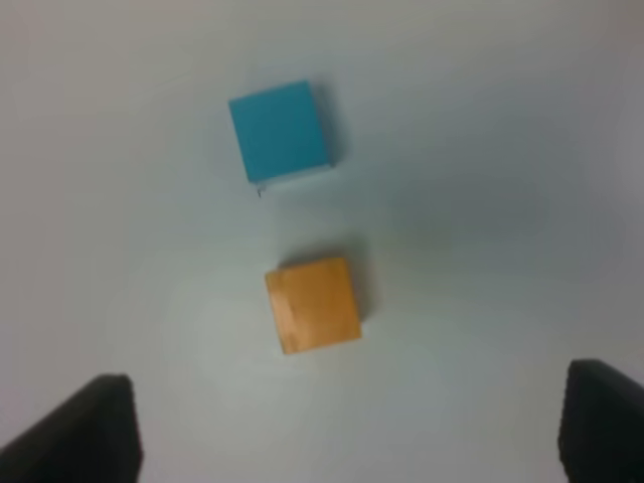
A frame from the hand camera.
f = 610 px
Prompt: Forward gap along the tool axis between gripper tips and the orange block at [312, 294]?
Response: Approximately 171 millimetres

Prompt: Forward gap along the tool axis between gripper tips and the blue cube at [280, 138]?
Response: Approximately 200 millimetres

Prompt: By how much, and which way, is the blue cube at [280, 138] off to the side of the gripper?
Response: Left 18 millimetres

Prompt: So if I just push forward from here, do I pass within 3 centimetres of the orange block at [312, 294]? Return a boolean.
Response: False

